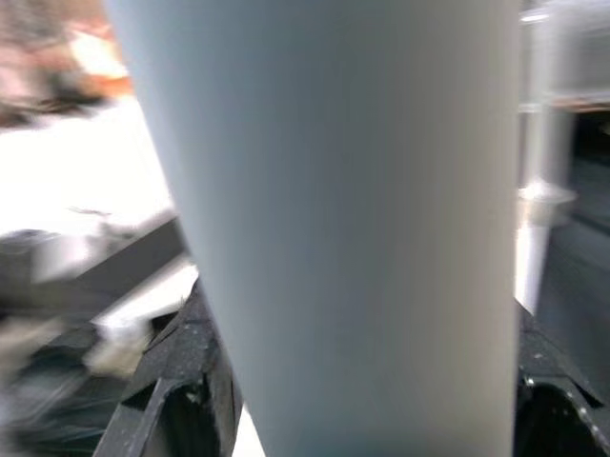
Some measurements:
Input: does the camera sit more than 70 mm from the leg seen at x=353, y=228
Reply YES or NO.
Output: NO
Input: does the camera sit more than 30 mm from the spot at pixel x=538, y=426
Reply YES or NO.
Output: YES
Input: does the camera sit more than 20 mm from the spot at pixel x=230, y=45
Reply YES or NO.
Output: YES
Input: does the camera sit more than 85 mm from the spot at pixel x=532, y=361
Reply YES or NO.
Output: NO
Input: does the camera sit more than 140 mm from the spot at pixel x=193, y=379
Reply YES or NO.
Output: NO
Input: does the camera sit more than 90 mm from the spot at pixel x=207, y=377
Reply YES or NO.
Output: NO
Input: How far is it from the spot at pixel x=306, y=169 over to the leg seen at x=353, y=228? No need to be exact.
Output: It comes to 9 mm.
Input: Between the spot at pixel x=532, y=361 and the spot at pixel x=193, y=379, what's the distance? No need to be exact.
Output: That's roughly 55 mm.
